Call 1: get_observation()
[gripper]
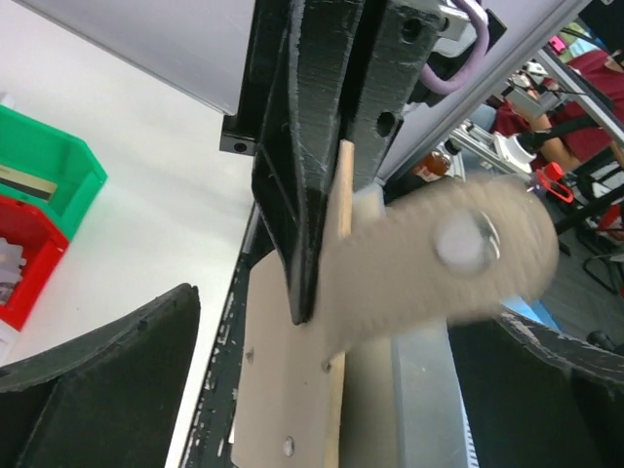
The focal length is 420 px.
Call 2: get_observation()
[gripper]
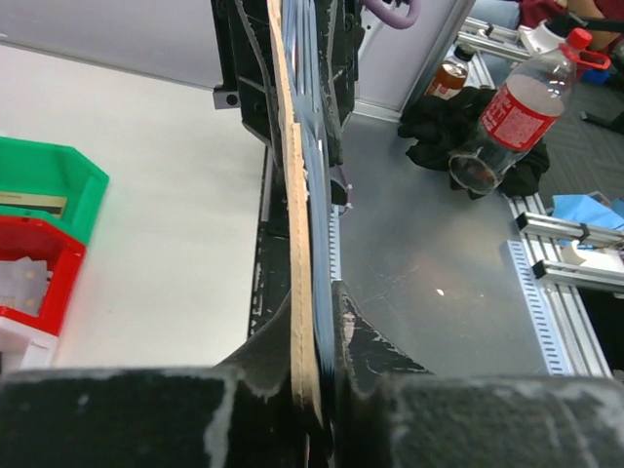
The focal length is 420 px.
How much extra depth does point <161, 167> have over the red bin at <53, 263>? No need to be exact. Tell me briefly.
by 143 mm
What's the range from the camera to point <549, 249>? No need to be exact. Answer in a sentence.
I'd say 808 mm.
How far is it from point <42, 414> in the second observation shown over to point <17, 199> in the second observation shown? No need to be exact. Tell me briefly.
Just about 663 mm.
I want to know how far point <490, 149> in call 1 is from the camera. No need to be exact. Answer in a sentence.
That's 1454 mm.
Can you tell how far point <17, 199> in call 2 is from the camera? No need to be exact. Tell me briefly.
577 mm from the camera.
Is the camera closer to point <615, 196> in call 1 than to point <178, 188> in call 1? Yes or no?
No.
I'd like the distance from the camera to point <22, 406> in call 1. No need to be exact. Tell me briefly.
63 mm or so.
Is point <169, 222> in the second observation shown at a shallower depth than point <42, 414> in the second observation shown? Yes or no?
No.
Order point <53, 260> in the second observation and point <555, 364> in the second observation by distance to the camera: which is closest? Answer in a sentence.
Point <53, 260> in the second observation is in front.
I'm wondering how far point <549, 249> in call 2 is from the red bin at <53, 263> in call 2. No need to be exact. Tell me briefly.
Best guess: 834 mm.
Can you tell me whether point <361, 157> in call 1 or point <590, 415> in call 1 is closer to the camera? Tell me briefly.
Point <590, 415> in call 1, it seems.
